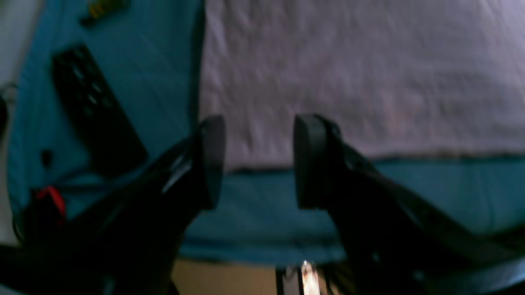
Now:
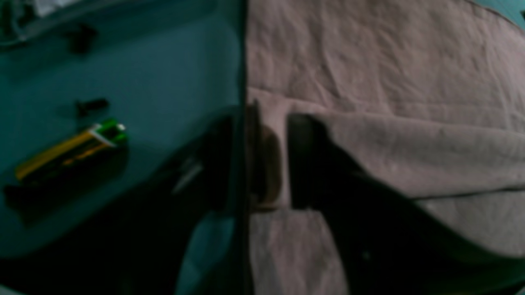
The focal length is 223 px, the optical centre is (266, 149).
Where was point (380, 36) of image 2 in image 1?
out of view
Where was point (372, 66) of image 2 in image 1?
out of view
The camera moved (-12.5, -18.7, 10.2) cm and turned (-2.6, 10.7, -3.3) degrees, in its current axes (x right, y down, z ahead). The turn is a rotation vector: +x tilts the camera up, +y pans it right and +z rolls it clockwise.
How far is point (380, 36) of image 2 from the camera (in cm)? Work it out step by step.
Match in image 1: out of view, so can't triangulate
Depth by eye ≈ 17.4 cm
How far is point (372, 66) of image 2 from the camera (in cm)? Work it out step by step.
Match in image 1: out of view, so can't triangulate
Depth by eye ≈ 16.3 cm
